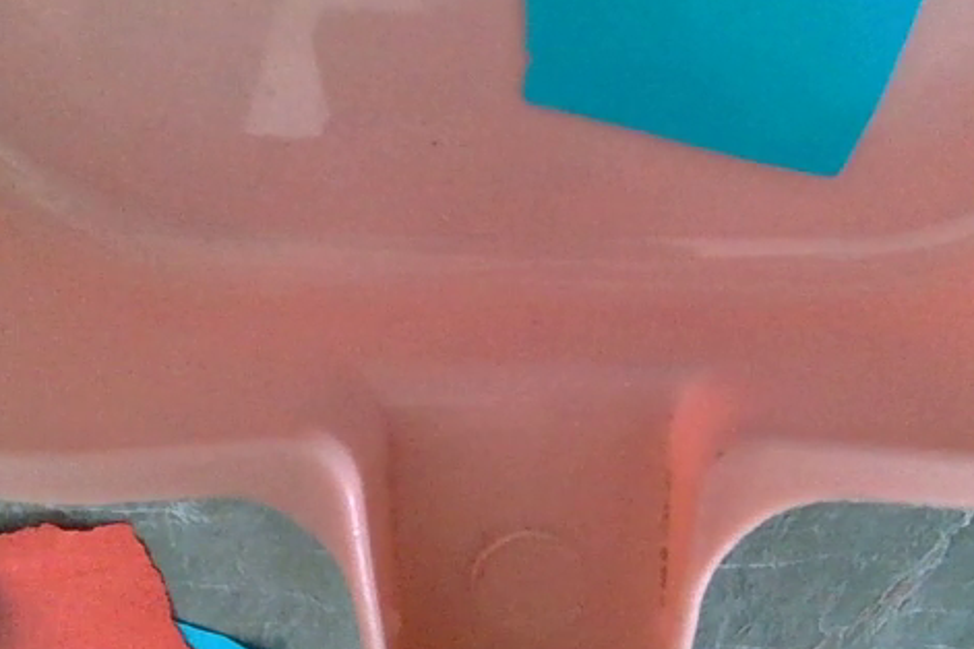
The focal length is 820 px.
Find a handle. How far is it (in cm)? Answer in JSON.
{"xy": [526, 623], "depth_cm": 6.7}
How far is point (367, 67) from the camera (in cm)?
7.9
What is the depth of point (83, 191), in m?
0.080
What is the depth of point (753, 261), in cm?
8.3
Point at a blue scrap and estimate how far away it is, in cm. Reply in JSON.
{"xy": [722, 23], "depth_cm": 7.3}
